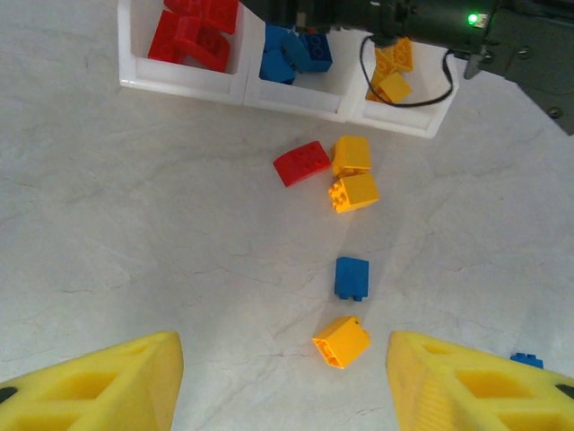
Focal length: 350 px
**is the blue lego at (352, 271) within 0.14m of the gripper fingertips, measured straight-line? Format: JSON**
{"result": false}

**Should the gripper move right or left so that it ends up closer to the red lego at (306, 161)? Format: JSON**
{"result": "right"}

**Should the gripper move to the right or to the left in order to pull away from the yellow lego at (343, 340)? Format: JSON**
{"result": "left"}

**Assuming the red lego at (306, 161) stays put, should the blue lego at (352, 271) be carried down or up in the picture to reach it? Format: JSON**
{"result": "up"}

